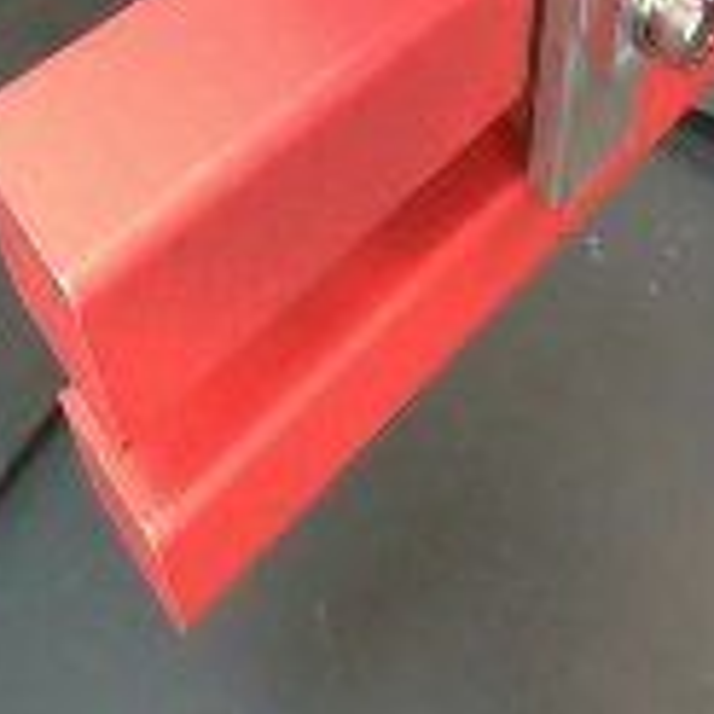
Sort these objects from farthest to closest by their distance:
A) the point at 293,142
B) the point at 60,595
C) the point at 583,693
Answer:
the point at 60,595, the point at 583,693, the point at 293,142

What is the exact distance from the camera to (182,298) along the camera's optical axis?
106mm

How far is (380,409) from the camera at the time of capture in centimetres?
15.2

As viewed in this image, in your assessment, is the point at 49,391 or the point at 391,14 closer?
the point at 391,14

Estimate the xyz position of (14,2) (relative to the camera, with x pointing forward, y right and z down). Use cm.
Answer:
(25.9, -9.5, -7.5)

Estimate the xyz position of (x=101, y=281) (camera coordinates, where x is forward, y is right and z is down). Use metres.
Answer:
(0.097, -0.026, -0.006)

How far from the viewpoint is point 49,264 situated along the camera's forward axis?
0.097 metres

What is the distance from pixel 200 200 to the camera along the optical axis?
0.101 metres

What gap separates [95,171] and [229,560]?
5.7 centimetres

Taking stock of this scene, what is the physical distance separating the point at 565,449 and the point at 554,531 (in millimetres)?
20

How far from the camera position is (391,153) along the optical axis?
12.0 centimetres

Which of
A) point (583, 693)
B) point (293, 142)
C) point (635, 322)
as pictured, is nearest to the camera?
point (293, 142)

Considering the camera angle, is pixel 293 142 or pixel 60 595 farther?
pixel 60 595

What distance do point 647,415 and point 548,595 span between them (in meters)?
0.052

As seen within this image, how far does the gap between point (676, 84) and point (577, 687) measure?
117 mm

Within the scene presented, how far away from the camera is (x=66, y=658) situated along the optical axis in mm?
245

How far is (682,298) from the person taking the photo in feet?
0.908

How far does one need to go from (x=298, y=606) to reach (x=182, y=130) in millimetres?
158

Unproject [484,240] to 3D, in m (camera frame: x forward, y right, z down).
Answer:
(0.149, 0.021, -0.015)

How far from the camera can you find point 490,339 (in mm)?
271

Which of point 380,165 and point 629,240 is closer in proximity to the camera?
point 380,165

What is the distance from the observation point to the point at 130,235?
9.8 centimetres

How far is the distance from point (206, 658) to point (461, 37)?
0.161 metres
